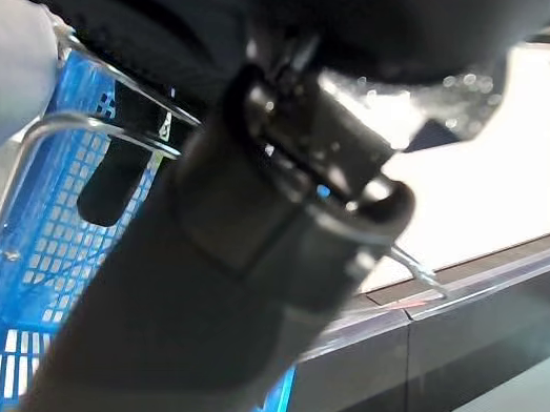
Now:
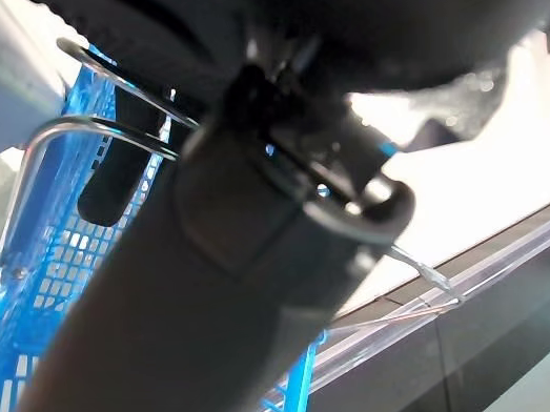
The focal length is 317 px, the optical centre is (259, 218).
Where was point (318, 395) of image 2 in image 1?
hidden
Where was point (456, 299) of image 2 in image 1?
[435, 309]
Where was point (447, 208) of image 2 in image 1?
[446, 220]
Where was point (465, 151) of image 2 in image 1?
[477, 166]
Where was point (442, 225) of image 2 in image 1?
[437, 235]
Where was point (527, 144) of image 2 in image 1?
[541, 170]
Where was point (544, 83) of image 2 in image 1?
out of view
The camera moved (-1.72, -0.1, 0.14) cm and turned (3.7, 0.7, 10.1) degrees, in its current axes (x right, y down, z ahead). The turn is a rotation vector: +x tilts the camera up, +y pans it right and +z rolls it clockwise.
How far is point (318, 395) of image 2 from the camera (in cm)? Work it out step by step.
Same point in image 1: hidden, so can't triangulate
Estimated depth ≈ 53.9 cm
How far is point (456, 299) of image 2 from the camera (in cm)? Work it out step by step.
Same point in image 1: (435, 309)
Lens distortion: small
Corrected for the turn = (435, 309) rotated by (-3.7, -0.7, -10.1) degrees = (448, 298)
Parallax in x = 448 − 456 = -8 px, too small to triangulate
Estimated depth ≈ 65.8 cm
